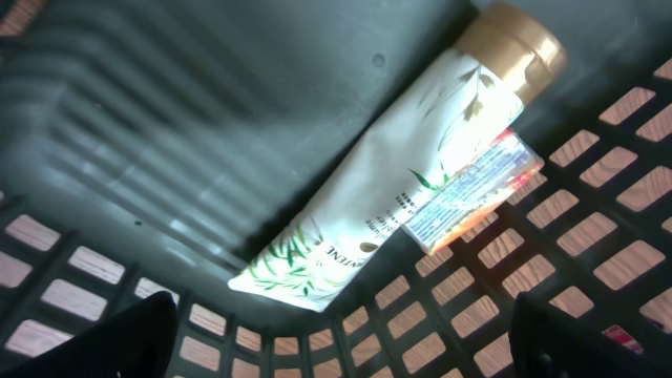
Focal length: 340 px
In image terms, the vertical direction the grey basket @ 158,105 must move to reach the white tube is down.
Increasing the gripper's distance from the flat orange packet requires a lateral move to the left.
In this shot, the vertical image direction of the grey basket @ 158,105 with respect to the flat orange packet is up.
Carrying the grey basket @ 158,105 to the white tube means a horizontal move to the right in the frame.
